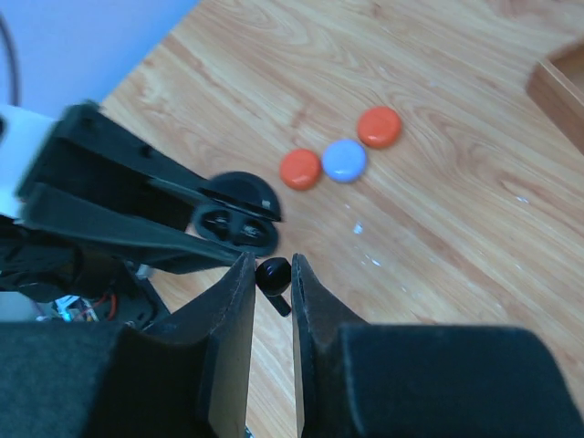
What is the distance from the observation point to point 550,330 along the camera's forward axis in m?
0.301

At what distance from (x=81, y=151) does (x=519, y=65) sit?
0.432 meters

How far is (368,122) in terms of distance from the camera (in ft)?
1.309

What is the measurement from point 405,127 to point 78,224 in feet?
1.130

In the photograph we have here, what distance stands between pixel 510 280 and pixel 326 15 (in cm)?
41.5

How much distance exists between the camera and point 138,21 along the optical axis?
23.11 inches

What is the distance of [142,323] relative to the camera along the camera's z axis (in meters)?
0.422

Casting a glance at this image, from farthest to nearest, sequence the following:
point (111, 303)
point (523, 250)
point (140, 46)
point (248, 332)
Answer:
point (140, 46)
point (111, 303)
point (523, 250)
point (248, 332)

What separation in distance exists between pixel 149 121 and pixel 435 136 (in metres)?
0.415

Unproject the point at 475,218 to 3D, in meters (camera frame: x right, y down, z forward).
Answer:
(0.184, 0.002, 0.349)

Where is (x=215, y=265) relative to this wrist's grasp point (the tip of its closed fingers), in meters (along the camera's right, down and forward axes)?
(-0.038, 0.010, 0.067)

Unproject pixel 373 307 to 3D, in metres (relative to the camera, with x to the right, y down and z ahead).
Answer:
(0.084, 0.090, 0.354)

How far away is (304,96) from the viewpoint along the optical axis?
465 millimetres

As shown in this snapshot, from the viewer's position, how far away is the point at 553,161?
342mm

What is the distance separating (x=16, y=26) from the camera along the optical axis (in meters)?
0.493

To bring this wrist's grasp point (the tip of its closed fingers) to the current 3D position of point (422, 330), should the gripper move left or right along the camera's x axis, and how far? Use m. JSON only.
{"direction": "right", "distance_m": 0.019}

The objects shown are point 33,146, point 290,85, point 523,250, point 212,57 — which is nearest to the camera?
point 33,146

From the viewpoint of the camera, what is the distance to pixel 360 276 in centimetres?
36.8

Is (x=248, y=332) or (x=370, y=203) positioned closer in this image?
(x=248, y=332)

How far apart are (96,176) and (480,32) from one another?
1.441 ft

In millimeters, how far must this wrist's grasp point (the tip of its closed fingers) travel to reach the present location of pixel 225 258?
55

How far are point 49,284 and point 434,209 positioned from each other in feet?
1.301

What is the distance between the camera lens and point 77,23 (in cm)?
53.5

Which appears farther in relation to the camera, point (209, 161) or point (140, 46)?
point (140, 46)

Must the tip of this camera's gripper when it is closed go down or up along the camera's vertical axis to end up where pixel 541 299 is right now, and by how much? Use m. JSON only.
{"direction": "down", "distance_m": 0.054}

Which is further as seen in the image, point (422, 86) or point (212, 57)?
point (212, 57)

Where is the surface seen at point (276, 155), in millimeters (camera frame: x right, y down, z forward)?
(-16, -77, 450)
